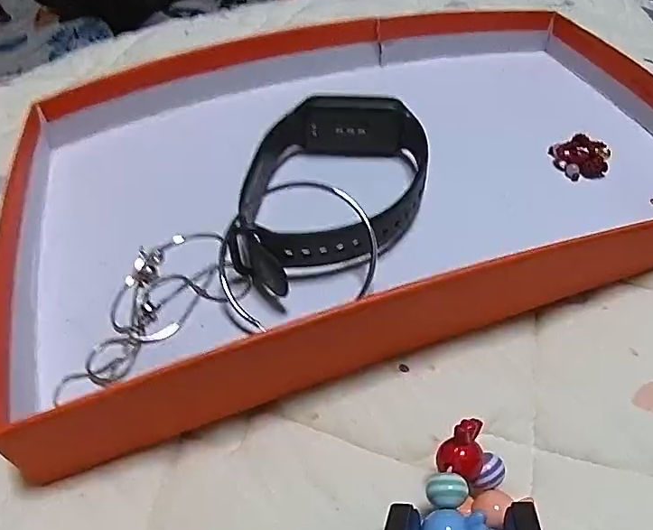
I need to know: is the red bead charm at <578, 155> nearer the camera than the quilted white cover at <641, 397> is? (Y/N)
N.

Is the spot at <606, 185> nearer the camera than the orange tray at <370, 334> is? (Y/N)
N.

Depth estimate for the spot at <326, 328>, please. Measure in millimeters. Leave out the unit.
137

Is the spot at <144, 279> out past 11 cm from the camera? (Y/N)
Y.

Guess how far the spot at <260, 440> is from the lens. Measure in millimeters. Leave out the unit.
145

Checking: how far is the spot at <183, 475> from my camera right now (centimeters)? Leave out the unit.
13.8

